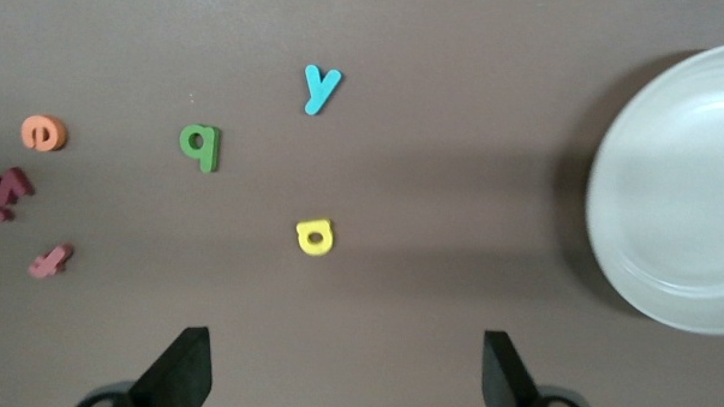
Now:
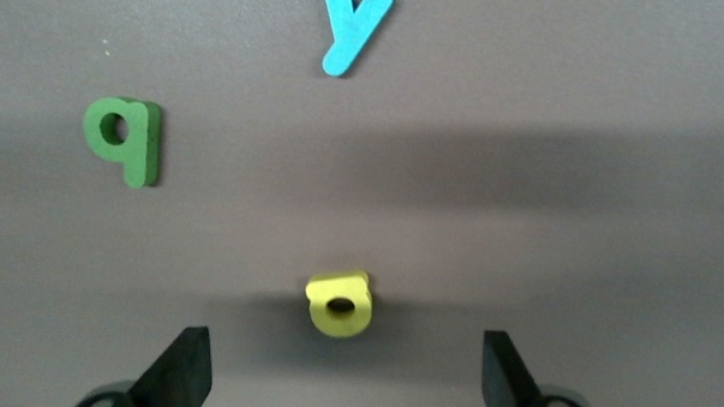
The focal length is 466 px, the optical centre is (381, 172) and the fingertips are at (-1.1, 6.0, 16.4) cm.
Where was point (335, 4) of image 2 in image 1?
[311, 78]
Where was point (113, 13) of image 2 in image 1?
[196, 79]
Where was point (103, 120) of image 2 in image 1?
[190, 136]
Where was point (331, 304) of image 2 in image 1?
[310, 236]
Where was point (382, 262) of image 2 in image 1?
[338, 214]
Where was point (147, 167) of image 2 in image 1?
[212, 161]
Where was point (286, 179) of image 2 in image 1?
[285, 168]
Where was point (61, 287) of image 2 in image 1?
[161, 228]
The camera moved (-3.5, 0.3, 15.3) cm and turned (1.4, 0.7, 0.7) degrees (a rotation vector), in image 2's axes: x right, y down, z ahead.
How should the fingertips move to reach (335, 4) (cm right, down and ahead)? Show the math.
Match in image 1: (311, 78)
Lens distortion: small
Corrected for the turn = (311, 78) rotated by (-1.4, -0.7, -0.7) degrees = (304, 91)
Parallax in y = 91 − 4 = 87 px
Pixels from centre = 91 − 172 = -81 px
Depth = (focal length × move down − pixels from centre × move ahead) ÷ parallax = (466 × 0.3 − (-81) × 15.3) ÷ 87 = (139.8 − (-1239.3)) ÷ 87 = 1379.1 ÷ 87 = 15.9 cm
Right of the camera = (x − centre x) × depth ÷ focal length = (335 − 381) × 15.9 ÷ 466 = -1.6 cm
Down from the camera = (y − centre y) × depth ÷ focal length = (4 − 172) × 15.9 ÷ 466 = -5.7 cm
From the fingertips = (right, down, depth) − fingertips = (-1.6, -5.7, 15.9) − (-1.1, 6.0, 16.4) = (-0.5, -11.7, -0.5) cm
Would the fingertips close on that exact spot? no
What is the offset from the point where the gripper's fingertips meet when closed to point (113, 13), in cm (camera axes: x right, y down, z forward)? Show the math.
Match in image 1: (196, 79)
Lens distortion: small
Corrected for the turn = (196, 79) rotated by (-1.4, -0.7, -0.7) degrees = (189, 93)
Parallax in y = 93 − 13 = 80 px
Pixels from centre = 93 − 172 = -79 px
Depth = (focal length × move down − pixels from centre × move ahead) ÷ parallax = (466 × 0.3 − (-79) × 15.3) ÷ 80 = (139.8 − (-1208.7)) ÷ 80 = 1348.5 ÷ 80 = 16.9 cm
Right of the camera = (x − centre x) × depth ÷ focal length = (113 − 381) × 16.9 ÷ 466 = -9.7 cm
Down from the camera = (y − centre y) × depth ÷ focal length = (13 − 172) × 16.9 ÷ 466 = -5.8 cm
From the fingertips = (right, down, depth) − fingertips = (-9.7, -5.8, 16.9) − (-1.1, 6.0, 16.4) = (-8.6, -11.8, 0.5) cm
Would the fingertips close on that exact spot? no
